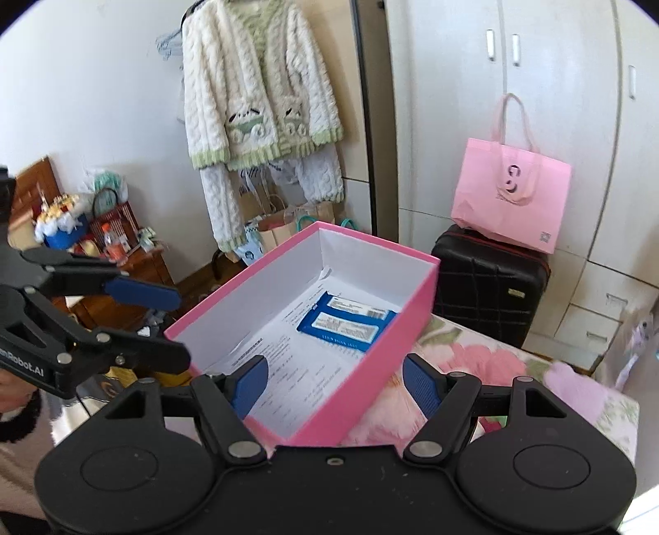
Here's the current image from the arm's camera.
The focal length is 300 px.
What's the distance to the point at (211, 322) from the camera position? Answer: 14.3 inches.
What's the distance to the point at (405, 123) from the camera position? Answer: 33.9 inches.
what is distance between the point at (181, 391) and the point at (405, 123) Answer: 39.5 inches.
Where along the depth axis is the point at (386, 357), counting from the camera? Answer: 12.7 inches.
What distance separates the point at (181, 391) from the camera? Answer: 3.3 inches.
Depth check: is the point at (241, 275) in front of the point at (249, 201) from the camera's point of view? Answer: Yes.
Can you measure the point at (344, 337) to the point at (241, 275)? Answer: 6.3 inches.
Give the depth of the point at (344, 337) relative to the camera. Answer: 16.3 inches.
